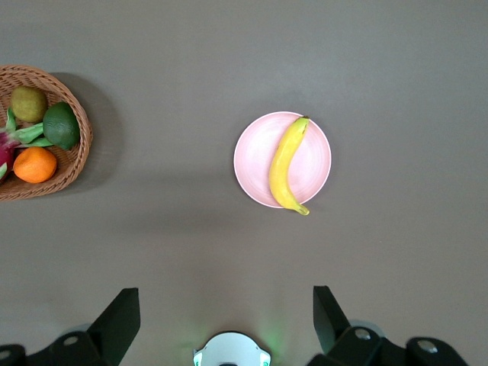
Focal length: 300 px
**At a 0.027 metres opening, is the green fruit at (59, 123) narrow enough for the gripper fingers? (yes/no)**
No

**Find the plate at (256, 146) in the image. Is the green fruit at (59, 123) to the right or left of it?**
Left

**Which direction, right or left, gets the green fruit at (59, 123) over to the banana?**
Right

